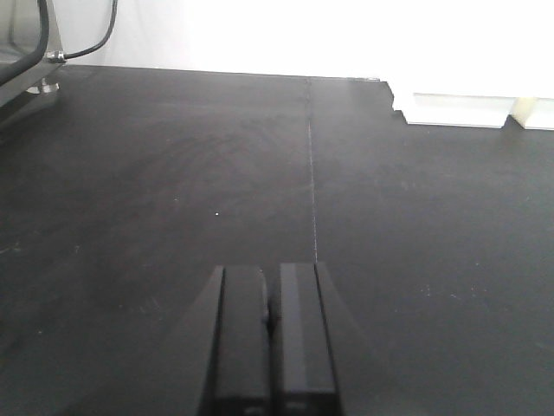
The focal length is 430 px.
- depth reading for the spot at 305,117: 24.3 inches
- the spot at 450,344 depth (from camera): 11.5 inches
- camera-to-spot at 387,303 distance: 12.6 inches
- the spot at 372,144 distance from lens: 21.6 inches
- farther from viewpoint the spot at 314,39 vs the spot at 492,142: the spot at 314,39
- the spot at 305,117 ↔ the spot at 387,303 distance: 14.0 inches
- camera-to-spot at 492,351 distance: 11.3 inches
